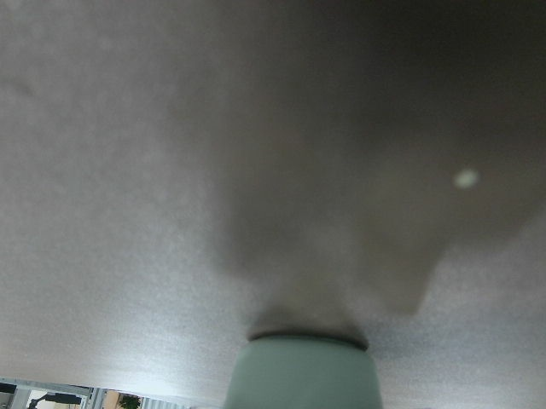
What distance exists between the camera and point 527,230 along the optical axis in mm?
63

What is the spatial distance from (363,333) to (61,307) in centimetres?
10.7

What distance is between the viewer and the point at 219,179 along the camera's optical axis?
0.058 meters

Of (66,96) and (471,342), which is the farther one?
(471,342)

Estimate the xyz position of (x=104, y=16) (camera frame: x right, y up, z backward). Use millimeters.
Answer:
(-15, 17, -36)

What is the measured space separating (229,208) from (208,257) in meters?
0.024

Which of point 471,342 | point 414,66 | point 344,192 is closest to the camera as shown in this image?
point 414,66

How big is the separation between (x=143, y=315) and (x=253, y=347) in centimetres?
4.3

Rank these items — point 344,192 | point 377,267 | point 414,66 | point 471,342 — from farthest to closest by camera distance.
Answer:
point 471,342, point 377,267, point 344,192, point 414,66

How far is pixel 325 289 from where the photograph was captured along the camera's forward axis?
9.7cm

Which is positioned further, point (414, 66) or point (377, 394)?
point (377, 394)

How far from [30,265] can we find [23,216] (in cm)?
3.3

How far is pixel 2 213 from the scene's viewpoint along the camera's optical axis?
2.96 inches

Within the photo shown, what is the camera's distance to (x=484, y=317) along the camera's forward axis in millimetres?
106

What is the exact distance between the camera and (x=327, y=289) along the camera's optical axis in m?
0.097

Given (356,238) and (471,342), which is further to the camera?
(471,342)

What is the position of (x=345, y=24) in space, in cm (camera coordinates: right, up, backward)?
(0.6, 1.6, -3.4)

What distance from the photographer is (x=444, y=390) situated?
0.831 ft

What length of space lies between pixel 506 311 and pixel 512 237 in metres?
0.045

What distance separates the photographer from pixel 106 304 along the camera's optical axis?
0.436 feet

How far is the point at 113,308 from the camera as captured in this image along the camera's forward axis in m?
0.137

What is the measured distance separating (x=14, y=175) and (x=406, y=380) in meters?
0.226

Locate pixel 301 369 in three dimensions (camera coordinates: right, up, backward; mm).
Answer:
(10, -56, -137)
